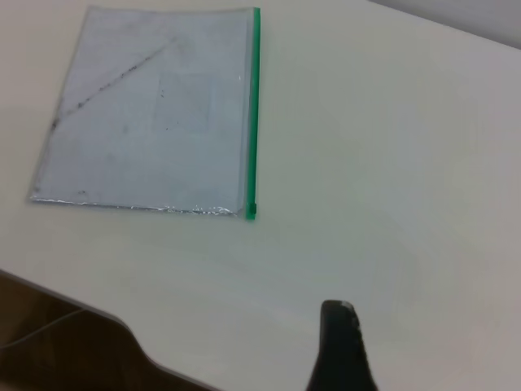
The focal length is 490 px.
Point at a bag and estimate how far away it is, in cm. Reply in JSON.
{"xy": [154, 114], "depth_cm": 59.2}
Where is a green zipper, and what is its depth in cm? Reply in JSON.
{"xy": [254, 106], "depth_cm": 61.2}
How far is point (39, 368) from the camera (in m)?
1.18
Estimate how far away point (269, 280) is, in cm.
49.5
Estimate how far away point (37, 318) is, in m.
1.26
